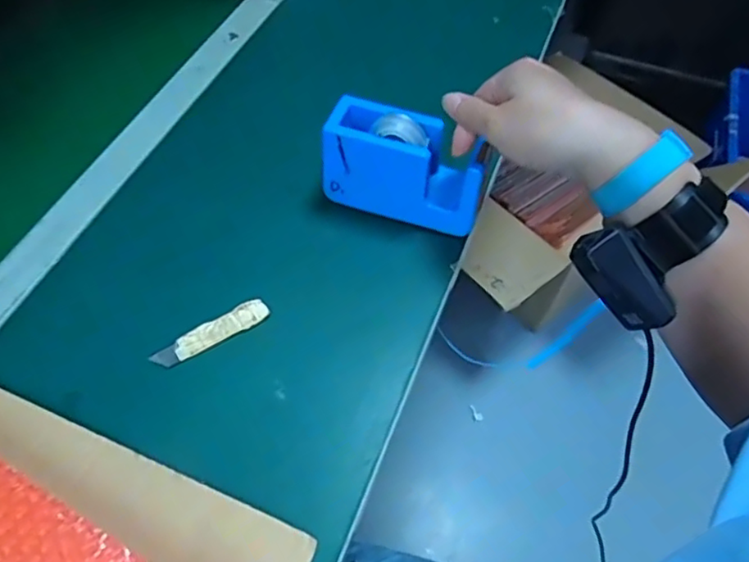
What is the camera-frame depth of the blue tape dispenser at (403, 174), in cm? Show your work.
Opposite edges: (321, 142), (481, 186)
True size across the view ≈ 13.4 cm
Apparent size = √((481 - 321)² + (186 - 142)²) = 166 px
Focal length ≈ 600 px
Distance = focal length × true size / apparent size = 600 × 13.4 / 166 = 48.4 cm
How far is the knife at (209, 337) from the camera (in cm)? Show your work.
Opposite edges: (152, 362), (266, 305)
True size across the view ≈ 9.5 cm
Apparent size = √((266 - 152)² + (362 - 305)²) = 127 px
Distance = focal length × true size / apparent size = 600 × 9.5 / 127 = 44.9 cm
